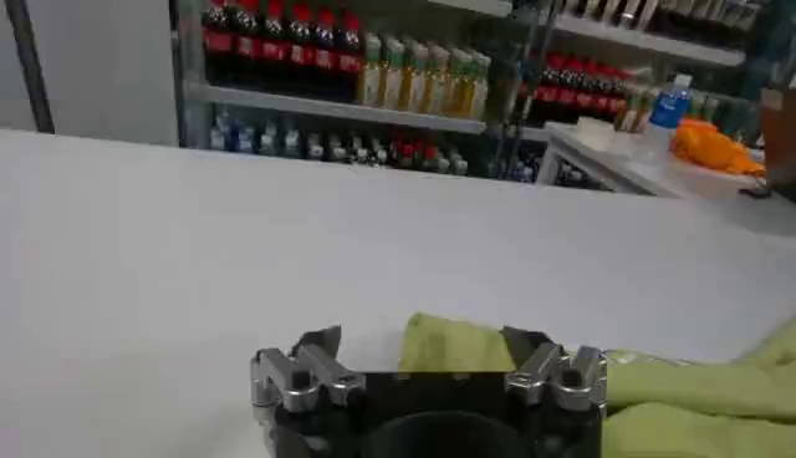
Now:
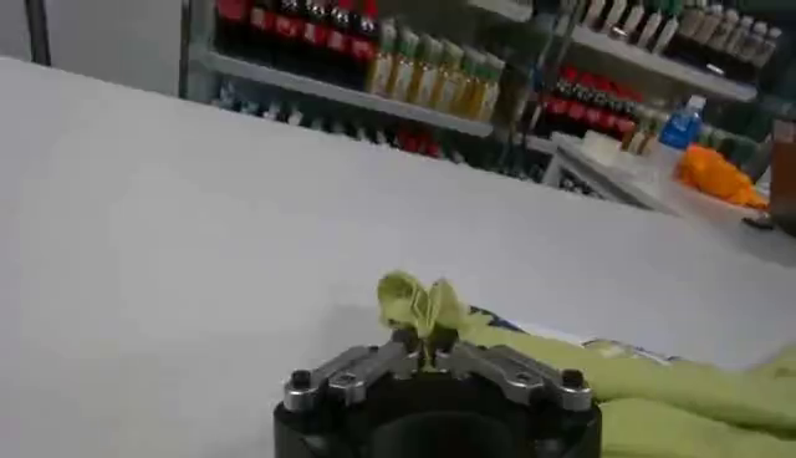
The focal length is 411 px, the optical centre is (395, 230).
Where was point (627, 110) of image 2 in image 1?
[617, 89]
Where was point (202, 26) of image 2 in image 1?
[192, 61]
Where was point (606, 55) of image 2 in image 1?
[590, 38]
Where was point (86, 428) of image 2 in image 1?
out of view
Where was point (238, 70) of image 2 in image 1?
[232, 98]
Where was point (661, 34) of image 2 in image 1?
[642, 12]
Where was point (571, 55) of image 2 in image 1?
[555, 42]
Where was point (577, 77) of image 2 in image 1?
[564, 63]
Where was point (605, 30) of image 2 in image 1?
[586, 15]
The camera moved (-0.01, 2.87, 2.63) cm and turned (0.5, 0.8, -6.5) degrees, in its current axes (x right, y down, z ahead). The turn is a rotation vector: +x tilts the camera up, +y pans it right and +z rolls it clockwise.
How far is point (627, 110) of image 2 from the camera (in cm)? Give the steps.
Match in image 1: (617, 89)
Lens distortion: small
Without the rotation = (617, 89) rotated by (-0.5, -0.8, 6.5) degrees = (623, 119)
Shift in y = 119 - 110 = 9 px, too small to triangulate
Estimated depth ≈ 145.7 cm
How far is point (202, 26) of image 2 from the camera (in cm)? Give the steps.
Match in image 1: (192, 61)
Lens distortion: small
Without the rotation = (192, 61) rotated by (-0.5, -0.8, 6.5) degrees = (206, 42)
Shift in y = 42 - 26 = 16 px
Pixels from centre = 42 - 230 = -188 px
Depth = (focal length * move down - pixels from centre * move ahead) / shift = (411 * 2.87 - (-188) * 2.63) / 16 = (1179.57 - (-494.44)) / 16 = 1674.01 / 16 = 104.6 cm
